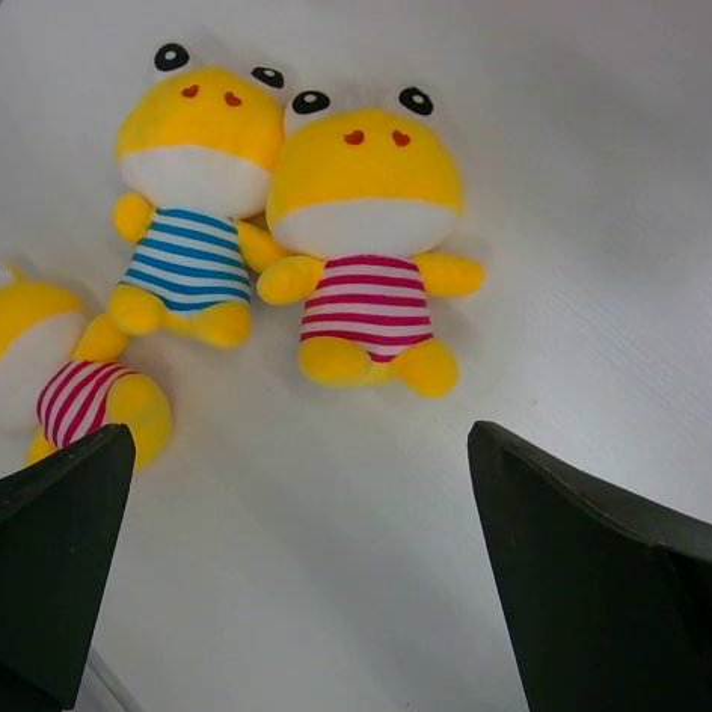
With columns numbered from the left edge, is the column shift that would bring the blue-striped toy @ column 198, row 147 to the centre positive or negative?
positive
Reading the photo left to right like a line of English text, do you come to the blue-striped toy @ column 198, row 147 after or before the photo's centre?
before
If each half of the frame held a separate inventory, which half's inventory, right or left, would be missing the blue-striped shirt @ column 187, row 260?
right
